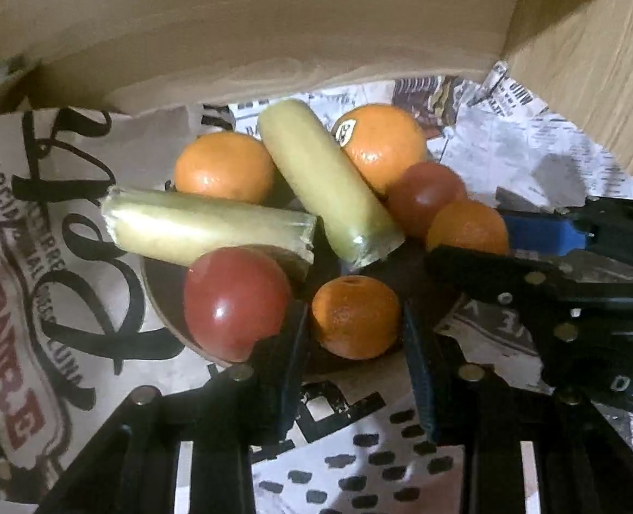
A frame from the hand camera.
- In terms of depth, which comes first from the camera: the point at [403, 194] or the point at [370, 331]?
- the point at [370, 331]
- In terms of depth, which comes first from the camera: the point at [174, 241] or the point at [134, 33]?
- the point at [174, 241]
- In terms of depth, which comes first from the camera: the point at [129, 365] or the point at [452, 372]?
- the point at [452, 372]
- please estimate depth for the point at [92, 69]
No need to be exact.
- 19 cm
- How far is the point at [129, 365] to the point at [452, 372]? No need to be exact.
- 15 cm
